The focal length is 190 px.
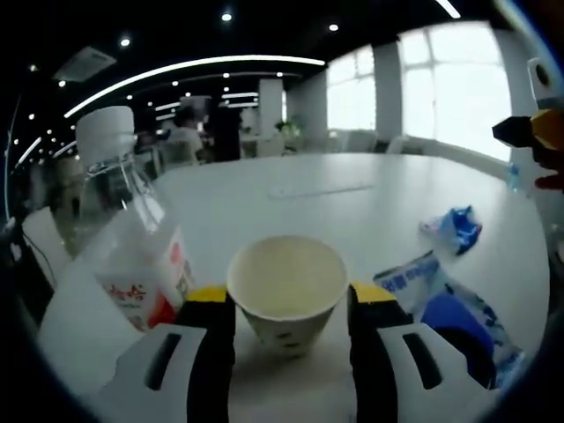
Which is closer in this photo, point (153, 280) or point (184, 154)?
point (153, 280)

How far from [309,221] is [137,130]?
3.65m

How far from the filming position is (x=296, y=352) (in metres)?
0.10

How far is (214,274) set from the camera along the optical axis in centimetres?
20.3

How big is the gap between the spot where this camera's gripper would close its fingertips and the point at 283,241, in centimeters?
2.7

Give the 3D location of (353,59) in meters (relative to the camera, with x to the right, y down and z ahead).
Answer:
(1.337, -3.075, 2.839)

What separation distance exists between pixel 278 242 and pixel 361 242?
17.0 cm

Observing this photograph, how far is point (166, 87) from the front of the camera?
3.64m

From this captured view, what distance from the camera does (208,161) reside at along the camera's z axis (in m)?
2.51

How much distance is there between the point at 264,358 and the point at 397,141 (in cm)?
154.4

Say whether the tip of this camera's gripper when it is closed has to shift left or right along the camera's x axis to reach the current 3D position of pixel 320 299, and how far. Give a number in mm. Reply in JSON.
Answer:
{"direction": "right", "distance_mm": 24}

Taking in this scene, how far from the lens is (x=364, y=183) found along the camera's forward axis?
520 millimetres

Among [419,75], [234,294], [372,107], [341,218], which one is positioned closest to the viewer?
[234,294]

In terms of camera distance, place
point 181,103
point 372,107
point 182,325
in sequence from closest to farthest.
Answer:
point 182,325 → point 181,103 → point 372,107

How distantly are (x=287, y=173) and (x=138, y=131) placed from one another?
11.117 feet

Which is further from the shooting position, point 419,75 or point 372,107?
point 372,107

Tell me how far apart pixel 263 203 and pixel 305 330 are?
33.5 cm

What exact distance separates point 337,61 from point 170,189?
182.15 inches

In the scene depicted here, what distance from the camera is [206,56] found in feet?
8.62

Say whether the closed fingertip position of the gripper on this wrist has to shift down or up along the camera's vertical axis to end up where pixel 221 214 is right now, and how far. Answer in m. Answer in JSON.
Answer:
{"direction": "up", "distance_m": 0.035}

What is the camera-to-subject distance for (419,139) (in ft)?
6.85

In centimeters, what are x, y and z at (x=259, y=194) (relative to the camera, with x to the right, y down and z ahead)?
(-7.4, -3.1, 45.3)

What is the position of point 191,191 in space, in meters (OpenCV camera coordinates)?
(-0.291, -0.045, 0.501)

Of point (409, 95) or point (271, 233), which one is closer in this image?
point (271, 233)

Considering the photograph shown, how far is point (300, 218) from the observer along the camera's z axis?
13.06 inches

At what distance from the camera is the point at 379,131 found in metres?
2.80

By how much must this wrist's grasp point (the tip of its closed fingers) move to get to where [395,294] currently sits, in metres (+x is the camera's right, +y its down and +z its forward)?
(0.109, 0.038, 0.028)
